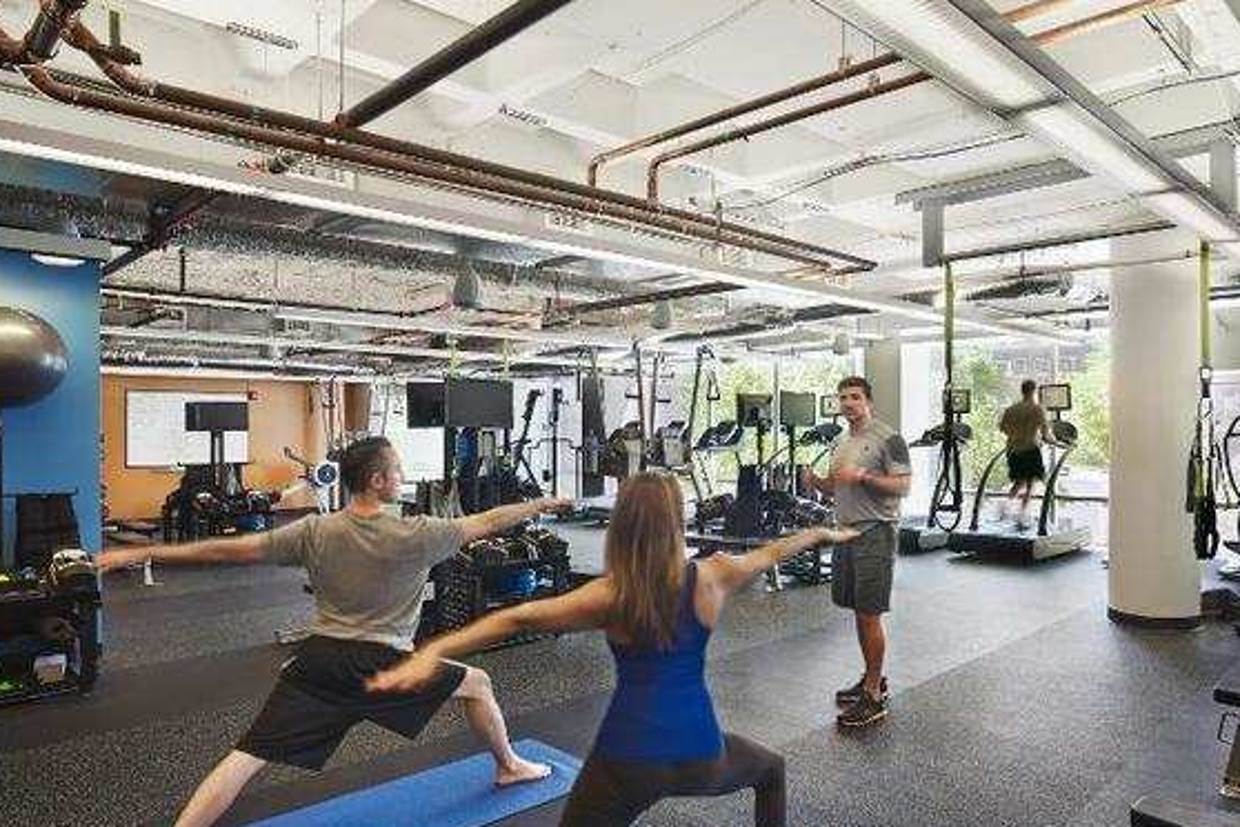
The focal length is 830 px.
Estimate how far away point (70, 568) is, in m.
4.867
